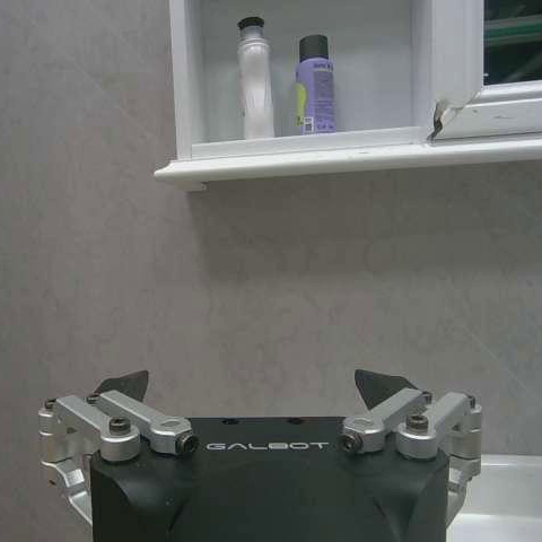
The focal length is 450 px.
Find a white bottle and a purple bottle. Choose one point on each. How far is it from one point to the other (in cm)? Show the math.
White bottle: at (254, 51), depth ≈ 49.5 cm
Purple bottle: at (314, 72), depth ≈ 49.1 cm
Difference across the image ≈ 7.1 cm
Depth difference = 49.5 - 49.1 = 0.4 cm
Straight-line distance = sqrt(difference across the image^2 + depth difference^2) = sqrt(7.1^2 + 0.4^2) = 7.1 cm
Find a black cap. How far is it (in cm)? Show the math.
Location: (314, 45)
Edge pixels: (299, 48), (328, 48)
Apparent size = 328 - 299 = 29 px
Physical size ≈ 3.1 cm
Depth = focal length * physical size / apparent size = 450 * 3.1 / 29 = 48.1 cm
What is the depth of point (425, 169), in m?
0.539
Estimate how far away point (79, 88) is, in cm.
60.3
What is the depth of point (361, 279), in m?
0.564
